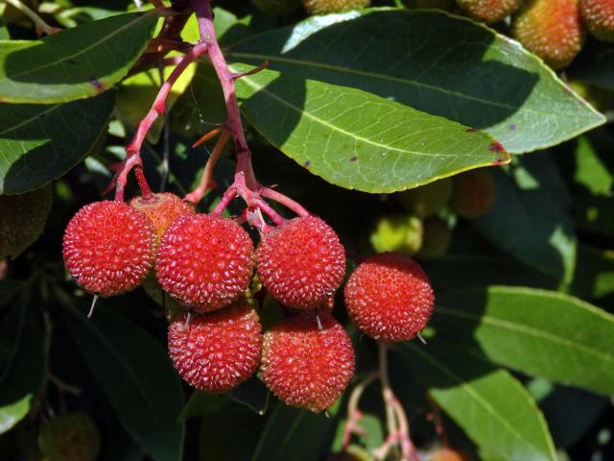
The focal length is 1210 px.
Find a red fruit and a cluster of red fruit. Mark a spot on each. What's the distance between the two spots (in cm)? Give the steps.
Red fruit: at (307, 360), depth ≈ 24.8 cm
Cluster of red fruit: at (227, 297), depth ≈ 23.7 cm
Offset across the image ≈ 2.1 cm
Depth offset = 24.8 - 23.7 = 1.1 cm
Straight-line distance = √(offset across the image² + depth offset²) = √(2.1² + 1.1²) = 2.4 cm
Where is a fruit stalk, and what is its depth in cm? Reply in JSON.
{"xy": [146, 127], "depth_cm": 25.1}
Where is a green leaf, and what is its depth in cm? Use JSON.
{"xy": [431, 70], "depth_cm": 29.8}
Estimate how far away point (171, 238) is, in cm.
23.6
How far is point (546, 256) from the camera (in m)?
0.362
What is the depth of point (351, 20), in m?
0.299
